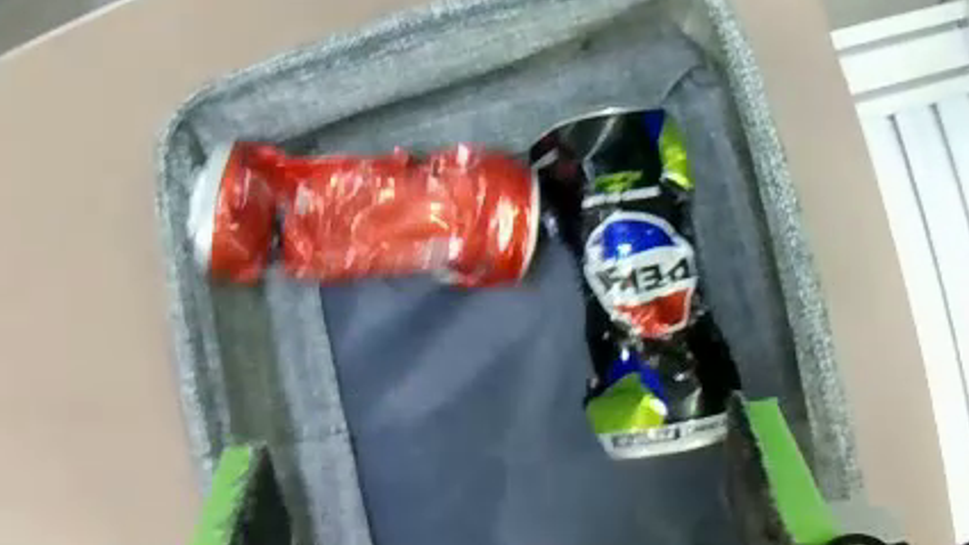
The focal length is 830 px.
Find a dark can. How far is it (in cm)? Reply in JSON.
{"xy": [616, 181], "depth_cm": 29.9}
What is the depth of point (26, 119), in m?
0.43
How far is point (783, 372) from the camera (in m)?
0.31
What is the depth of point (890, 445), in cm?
31.0
